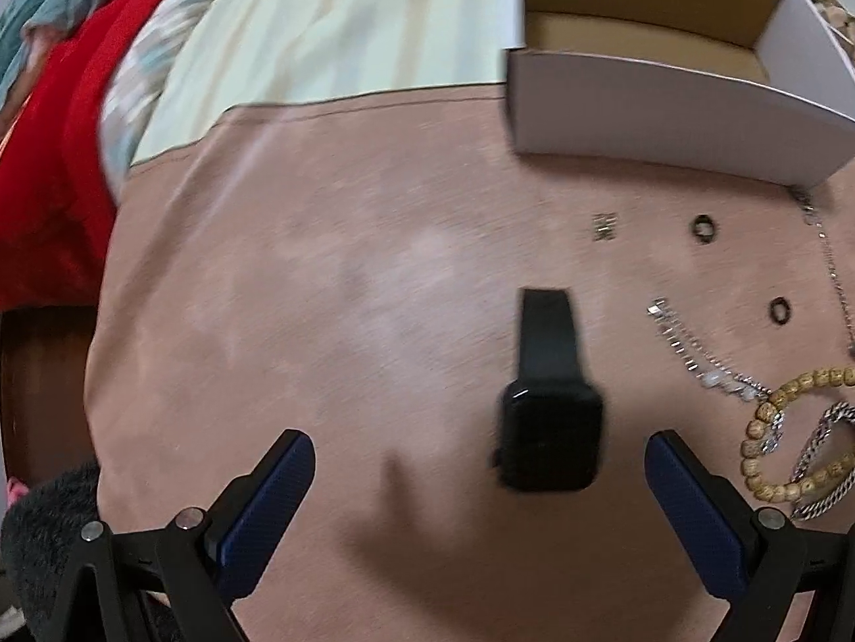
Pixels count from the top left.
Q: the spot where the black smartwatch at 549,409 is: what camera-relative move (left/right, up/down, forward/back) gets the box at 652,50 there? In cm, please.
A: Left 8.6 cm, down 19.0 cm and back 7.5 cm
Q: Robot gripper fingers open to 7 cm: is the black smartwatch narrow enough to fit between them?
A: Yes
